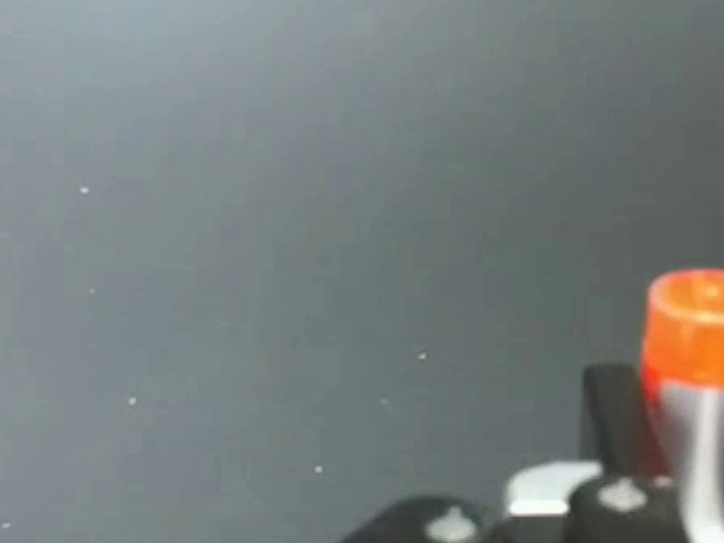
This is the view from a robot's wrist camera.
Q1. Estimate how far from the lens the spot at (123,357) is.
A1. 0.354 meters.

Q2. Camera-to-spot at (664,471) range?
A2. 0.134 meters.

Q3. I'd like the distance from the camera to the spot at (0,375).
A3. 0.346 meters.

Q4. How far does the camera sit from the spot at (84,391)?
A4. 0.348 meters.

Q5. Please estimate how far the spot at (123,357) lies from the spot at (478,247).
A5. 0.118 meters.

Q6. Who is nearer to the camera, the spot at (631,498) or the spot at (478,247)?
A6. The spot at (631,498).

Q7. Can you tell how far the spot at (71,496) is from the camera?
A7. 0.335 meters.

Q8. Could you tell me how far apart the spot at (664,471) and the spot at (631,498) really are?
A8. 0.011 meters.

